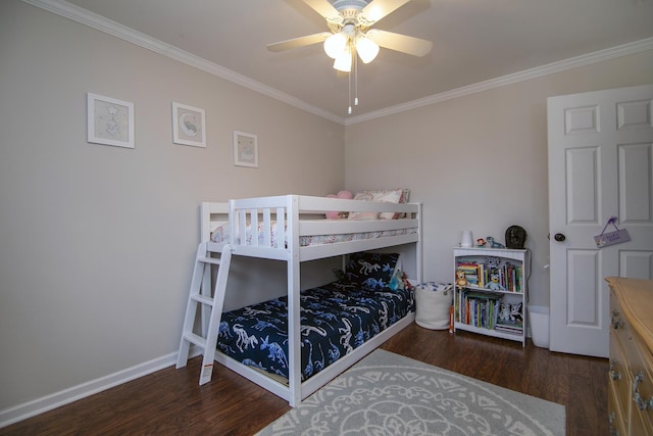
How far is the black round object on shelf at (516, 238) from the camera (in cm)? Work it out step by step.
Endpoints: (515, 224), (515, 249)
Physical span ≈ 22.3 cm
Span in pixels = 249 − 224 = 25 px
Focal length ≈ 300 px
Distance = focal length × physical span ÷ span in pixels = 300 × 22.3 ÷ 25 = 267.6 cm
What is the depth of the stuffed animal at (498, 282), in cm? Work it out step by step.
Endpoints: (497, 271), (497, 290)
Physical span ≈ 17.6 cm
Span in pixels = 290 − 271 = 19 px
Distance = focal length × physical span ÷ span in pixels = 300 × 17.6 ÷ 19 = 277.9 cm
